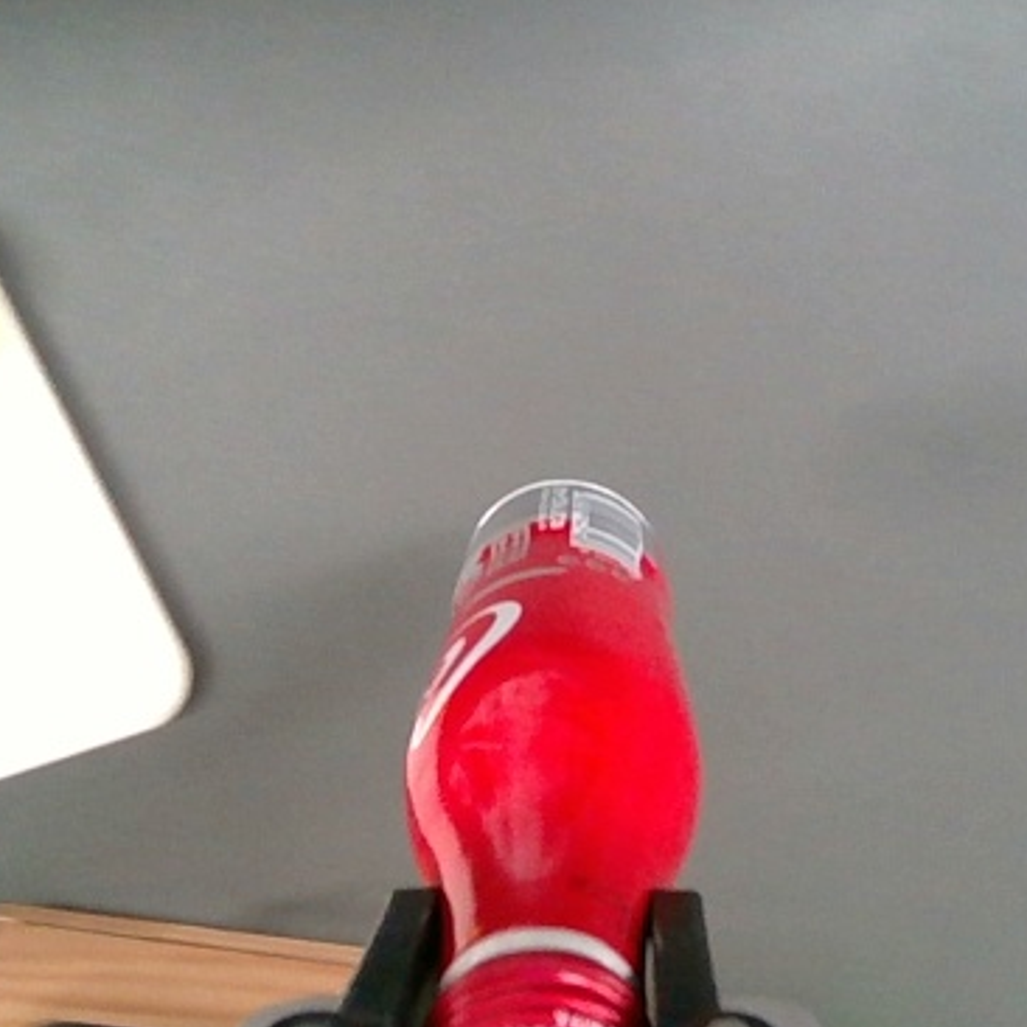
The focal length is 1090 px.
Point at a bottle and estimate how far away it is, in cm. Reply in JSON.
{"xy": [551, 759], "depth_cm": 16.9}
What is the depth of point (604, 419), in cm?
51.3
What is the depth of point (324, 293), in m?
0.49
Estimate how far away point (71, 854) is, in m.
0.57
